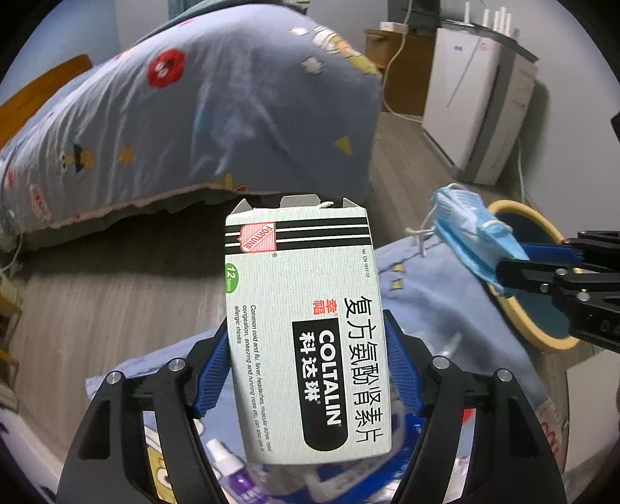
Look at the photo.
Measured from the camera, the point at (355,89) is 29.0cm away.
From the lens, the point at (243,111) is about 30.6cm away.
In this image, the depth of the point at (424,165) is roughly 79.5cm.
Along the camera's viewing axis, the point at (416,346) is 8.4cm out.
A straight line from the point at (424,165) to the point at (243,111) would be 74.1cm long.
